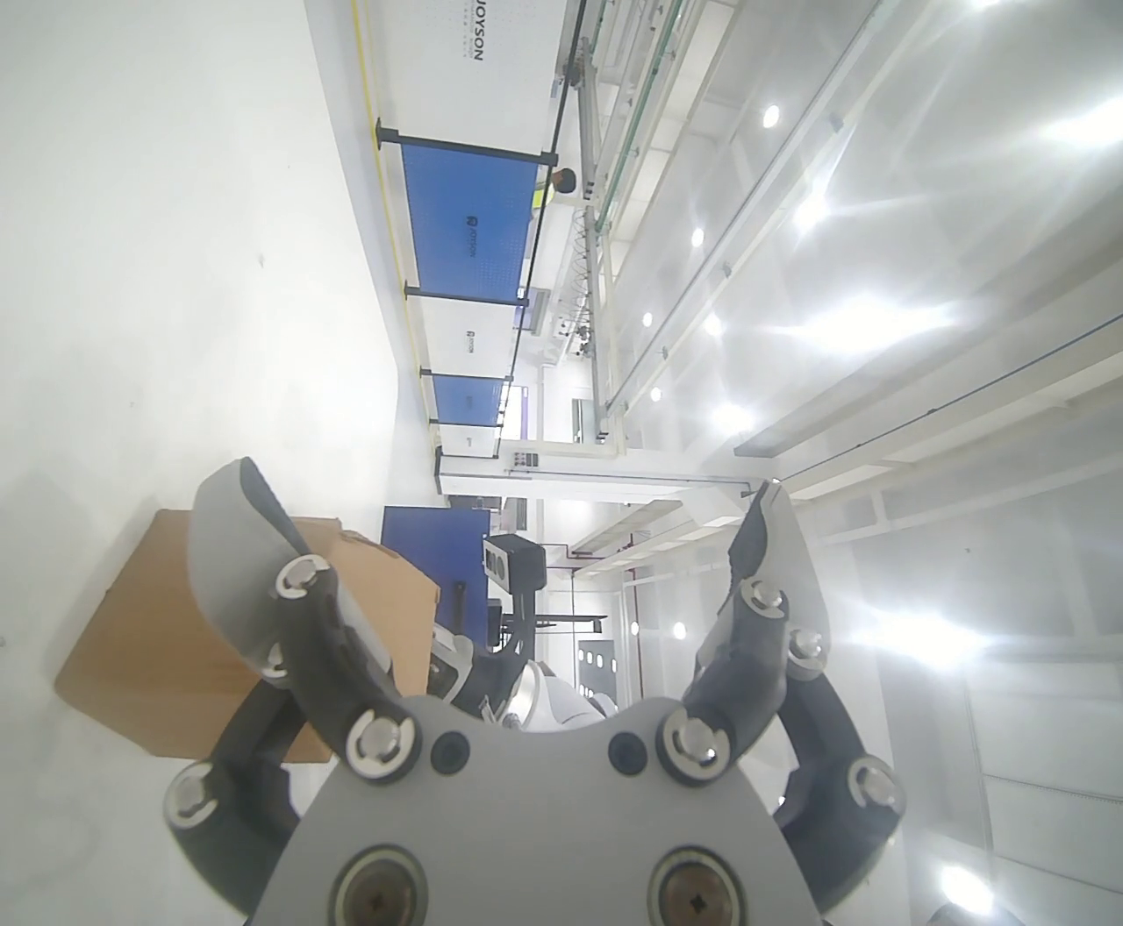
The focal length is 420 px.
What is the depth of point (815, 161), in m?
3.566
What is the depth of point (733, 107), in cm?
452.6
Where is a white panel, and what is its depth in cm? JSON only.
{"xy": [468, 338], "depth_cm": 424.9}
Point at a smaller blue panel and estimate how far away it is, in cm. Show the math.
Location: (465, 402)
Edges: (434, 398), (500, 404)
Span in pixels = sqrt((500 - 434)^2 + (404 - 398)^2) = 66 px
Physical span ≈ 82.3 cm
Distance from the camera = focal length * physical span / span in pixels = 420 * 82.3 / 66 = 523.7 cm
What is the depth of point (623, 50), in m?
4.323
